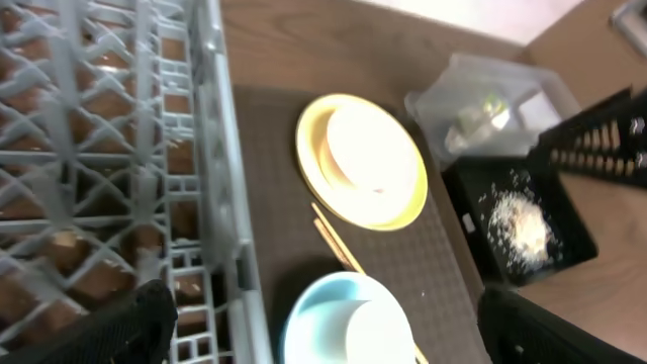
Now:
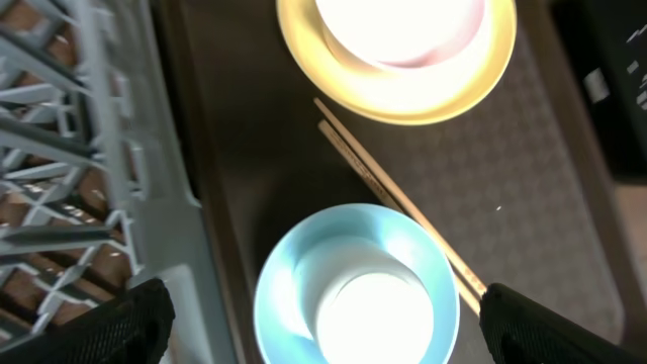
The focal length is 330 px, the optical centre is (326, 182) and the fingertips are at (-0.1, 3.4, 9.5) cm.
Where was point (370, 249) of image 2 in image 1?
[362, 300]
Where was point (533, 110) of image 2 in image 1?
[436, 232]
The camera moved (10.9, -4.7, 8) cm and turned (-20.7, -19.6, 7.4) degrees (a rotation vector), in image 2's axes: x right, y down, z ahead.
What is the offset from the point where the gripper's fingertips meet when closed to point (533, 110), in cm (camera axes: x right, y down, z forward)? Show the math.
In image 1: (436, 232)
Lens distortion: small
Without the rotation = (436, 232) rotated by (20.7, 19.6, -7.4) degrees = (588, 81)
Shift in x = 588 - 533 = 55 px
Pixels from centre = 588 - 326 = 262 px
Depth = (focal length * move right - pixels from centre * move ahead) / shift = (330 * 10.9 - 262 * 8) / 55 = (3597 - 2096) / 55 = 1501 / 55 = 27.3 cm
Right of the camera ~ 17.4 cm
Down from the camera ~ -6.0 cm
From the fingertips = (right, down, depth) - fingertips = (17.4, -6.0, 27.3) - (-0.1, 3.4, 9.5) = (17.5, -9.4, 17.8) cm
If I closed now, would that point be between the fingertips? no
